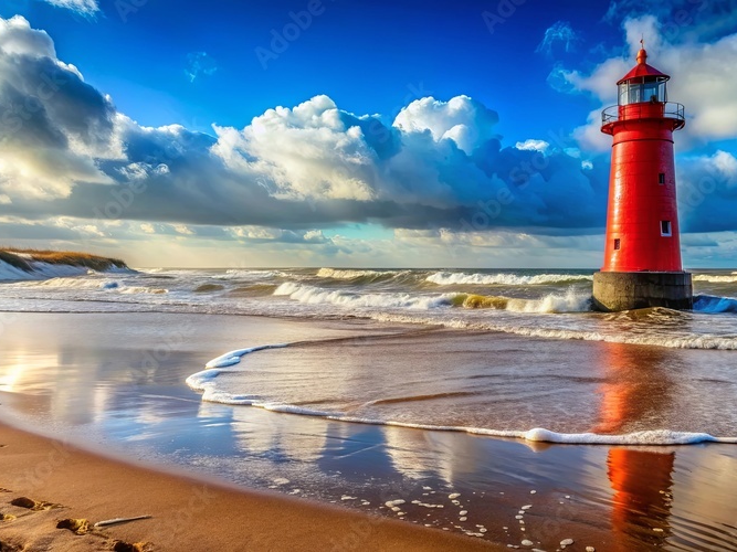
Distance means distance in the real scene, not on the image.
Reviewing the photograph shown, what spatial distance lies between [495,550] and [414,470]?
1365mm

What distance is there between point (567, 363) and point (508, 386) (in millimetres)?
2232

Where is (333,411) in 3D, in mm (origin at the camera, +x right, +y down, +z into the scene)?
(-353, 1406, 6095)

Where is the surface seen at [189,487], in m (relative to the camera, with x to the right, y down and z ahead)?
(-1.13, 1.35, 3.85)

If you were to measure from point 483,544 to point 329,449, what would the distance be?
2.05 meters

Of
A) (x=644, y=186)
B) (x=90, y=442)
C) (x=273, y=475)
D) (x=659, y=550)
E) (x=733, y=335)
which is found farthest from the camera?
(x=644, y=186)

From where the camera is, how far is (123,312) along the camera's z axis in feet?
64.8

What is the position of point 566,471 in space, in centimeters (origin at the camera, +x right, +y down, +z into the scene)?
(144, 143, 410)

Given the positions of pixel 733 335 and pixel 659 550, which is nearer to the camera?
pixel 659 550

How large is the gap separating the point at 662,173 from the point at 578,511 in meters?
14.7

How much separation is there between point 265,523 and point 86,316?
17.1 meters

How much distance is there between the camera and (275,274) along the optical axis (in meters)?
60.6

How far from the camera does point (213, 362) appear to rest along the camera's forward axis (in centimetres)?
925

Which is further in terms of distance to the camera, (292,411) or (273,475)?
(292,411)

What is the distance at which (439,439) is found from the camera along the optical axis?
197 inches

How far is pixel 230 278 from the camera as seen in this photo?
170 feet

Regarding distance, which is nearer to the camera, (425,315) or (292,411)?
(292,411)

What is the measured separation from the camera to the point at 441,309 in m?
20.7

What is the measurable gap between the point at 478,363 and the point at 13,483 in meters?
6.53

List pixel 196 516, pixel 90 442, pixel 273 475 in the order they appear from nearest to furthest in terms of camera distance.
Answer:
pixel 196 516, pixel 273 475, pixel 90 442

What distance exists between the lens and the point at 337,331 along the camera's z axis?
14007mm

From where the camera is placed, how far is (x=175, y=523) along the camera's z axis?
127 inches

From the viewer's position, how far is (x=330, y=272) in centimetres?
6133
